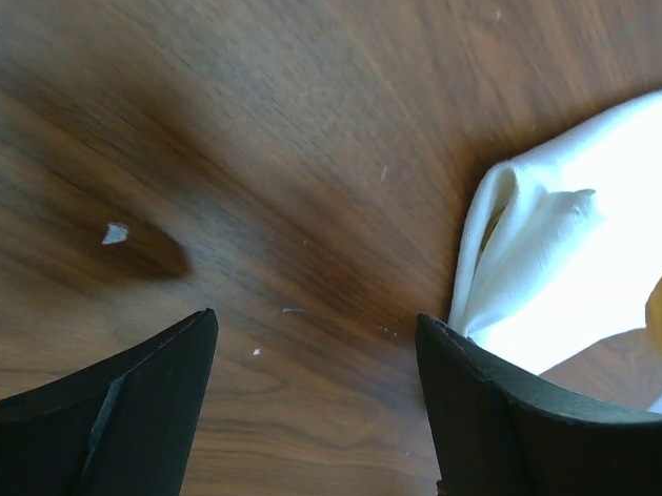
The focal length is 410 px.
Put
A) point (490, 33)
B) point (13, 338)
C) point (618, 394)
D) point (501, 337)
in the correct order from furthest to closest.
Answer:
point (618, 394) → point (501, 337) → point (490, 33) → point (13, 338)

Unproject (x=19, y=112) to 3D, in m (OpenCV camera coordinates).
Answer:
(-0.086, -0.037, 0.113)

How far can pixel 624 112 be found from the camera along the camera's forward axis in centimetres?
22.5

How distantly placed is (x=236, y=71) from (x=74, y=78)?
0.046 m

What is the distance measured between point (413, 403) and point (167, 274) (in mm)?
207

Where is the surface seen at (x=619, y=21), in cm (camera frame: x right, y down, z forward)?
(14.3, -11.3, 20.1)

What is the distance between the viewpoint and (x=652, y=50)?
0.224 meters

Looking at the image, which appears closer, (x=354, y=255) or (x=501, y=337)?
(x=354, y=255)

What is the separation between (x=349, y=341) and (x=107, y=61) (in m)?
0.168

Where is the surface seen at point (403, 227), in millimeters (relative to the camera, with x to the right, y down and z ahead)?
(36, -10, 202)

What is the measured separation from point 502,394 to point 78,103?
0.435 feet

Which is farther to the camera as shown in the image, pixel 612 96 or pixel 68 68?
pixel 612 96

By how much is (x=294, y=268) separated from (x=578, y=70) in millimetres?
174

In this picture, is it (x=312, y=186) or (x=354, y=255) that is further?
(x=354, y=255)

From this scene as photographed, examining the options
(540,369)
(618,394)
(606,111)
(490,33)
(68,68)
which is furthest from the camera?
(618,394)

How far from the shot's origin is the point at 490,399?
0.077m

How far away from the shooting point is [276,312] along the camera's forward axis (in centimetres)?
19.1

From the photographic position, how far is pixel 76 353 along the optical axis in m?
0.155

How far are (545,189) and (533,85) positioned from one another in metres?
0.051

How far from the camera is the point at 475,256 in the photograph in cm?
22.1

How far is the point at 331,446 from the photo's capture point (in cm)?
26.9

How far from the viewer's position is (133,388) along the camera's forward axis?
86 mm

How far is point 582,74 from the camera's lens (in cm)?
20.8
